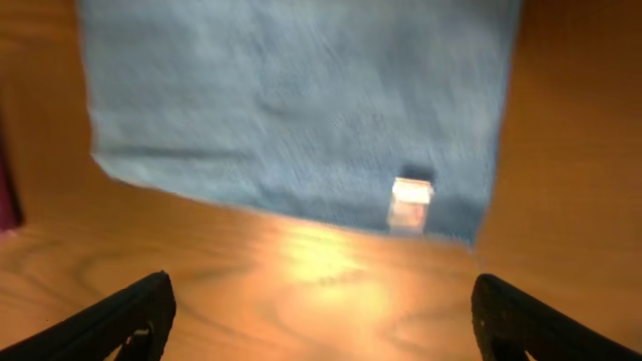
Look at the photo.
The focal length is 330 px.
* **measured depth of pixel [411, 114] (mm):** 198
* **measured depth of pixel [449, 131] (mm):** 194
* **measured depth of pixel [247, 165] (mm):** 238
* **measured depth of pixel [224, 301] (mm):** 278
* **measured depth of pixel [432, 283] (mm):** 221
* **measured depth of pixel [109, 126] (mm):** 267
